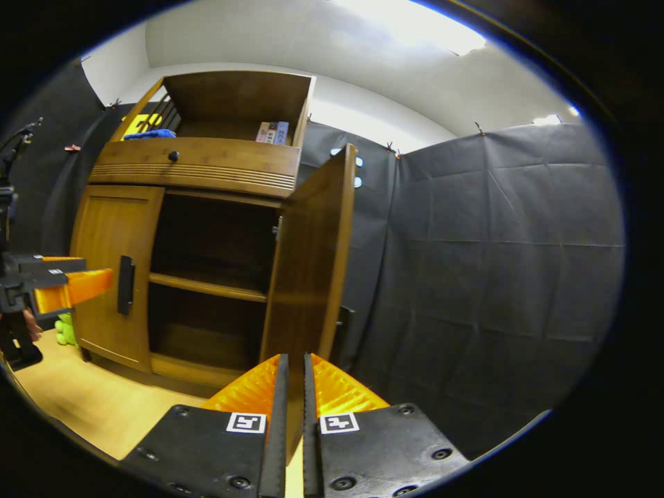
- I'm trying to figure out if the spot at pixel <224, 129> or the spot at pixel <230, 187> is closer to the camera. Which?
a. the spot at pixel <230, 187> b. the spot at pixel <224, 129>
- a. the spot at pixel <230, 187>
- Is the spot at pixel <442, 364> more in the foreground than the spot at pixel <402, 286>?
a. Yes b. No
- a. Yes
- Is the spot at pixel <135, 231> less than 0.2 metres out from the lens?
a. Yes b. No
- b. No
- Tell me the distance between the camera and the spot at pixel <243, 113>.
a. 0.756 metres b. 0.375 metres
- a. 0.756 metres
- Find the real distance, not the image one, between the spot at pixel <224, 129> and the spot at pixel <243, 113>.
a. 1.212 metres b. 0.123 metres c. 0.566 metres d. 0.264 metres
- b. 0.123 metres
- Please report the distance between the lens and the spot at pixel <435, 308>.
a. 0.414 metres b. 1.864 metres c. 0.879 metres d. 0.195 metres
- c. 0.879 metres
